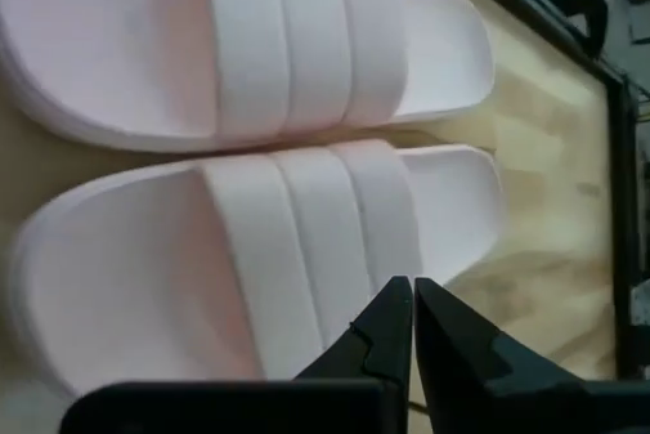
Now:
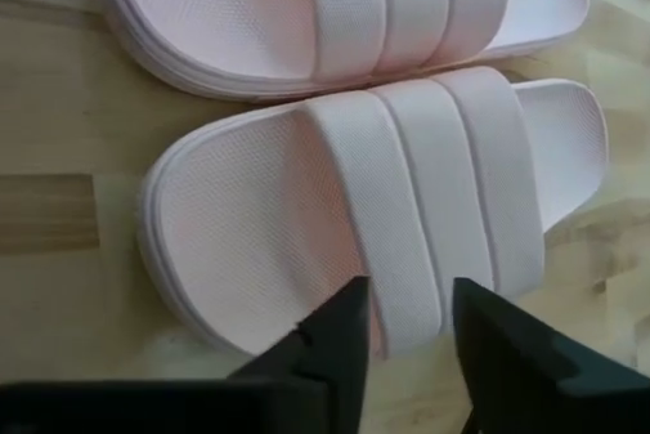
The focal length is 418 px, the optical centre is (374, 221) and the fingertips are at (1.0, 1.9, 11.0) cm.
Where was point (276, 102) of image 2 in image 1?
[176, 157]
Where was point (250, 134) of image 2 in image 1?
[142, 191]
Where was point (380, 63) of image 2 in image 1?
[285, 127]
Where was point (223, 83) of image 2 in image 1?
[117, 139]
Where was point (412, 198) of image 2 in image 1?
[299, 258]
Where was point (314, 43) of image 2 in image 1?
[217, 105]
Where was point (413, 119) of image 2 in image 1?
[306, 185]
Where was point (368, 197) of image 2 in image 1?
[256, 257]
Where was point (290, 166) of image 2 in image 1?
[182, 223]
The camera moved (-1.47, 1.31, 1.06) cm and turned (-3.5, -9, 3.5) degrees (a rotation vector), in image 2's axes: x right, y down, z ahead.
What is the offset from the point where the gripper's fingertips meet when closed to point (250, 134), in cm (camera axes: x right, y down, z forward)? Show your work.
Match in image 1: (142, 191)
Lens distortion: small
Corrected for the turn = (142, 191) rotated by (3.5, 9, -3.5) degrees = (219, 180)
Shift in y = 180 - 134 = 46 px
Pixels from centre = 180 - 221 = -41 px
Depth = (focal length * move down - pixels from centre * move ahead) / shift = (418 * 1.31 - (-41) * 1.06) / 46 = (547.58 - (-43.46)) / 46 = 591.04 / 46 = 12.8 cm
Right of the camera = (x - centre x) * depth / focal length = (250 - 374) * 12.8 / 418 = -3.8 cm
Down from the camera = (y - centre y) * depth / focal length = (134 - 221) * 12.8 / 418 = -2.7 cm
Offset = (right, down, depth) - fingertips = (-3.8, -2.7, 12.8) - (1.0, 1.9, 11.0) = (-4.8, -4.6, 1.8) cm
Would the fingertips close on that exact spot? no
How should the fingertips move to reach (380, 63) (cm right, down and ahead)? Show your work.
Match in image 1: (285, 127)
Lens distortion: small
Corrected for the turn = (285, 127) rotated by (3.5, 9, -3.5) degrees = (345, 106)
Shift in y = 106 - 63 = 43 px
Pixels from centre = 106 - 221 = -115 px
Depth = (focal length * move down - pixels from centre * move ahead) / shift = (418 * 1.31 - (-115) * 1.06) / 43 = (547.58 - (-121.9)) / 43 = 669.48 / 43 = 15.6 cm
Right of the camera = (x - centre x) * depth / focal length = (380 - 374) * 15.6 / 418 = 0.2 cm
Down from the camera = (y - centre y) * depth / focal length = (63 - 221) * 15.6 / 418 = -5.9 cm
Offset = (right, down, depth) - fingertips = (0.2, -5.9, 15.6) - (1.0, 1.9, 11.0) = (-0.8, -7.8, 4.6) cm
Would the fingertips close on that exact spot? no
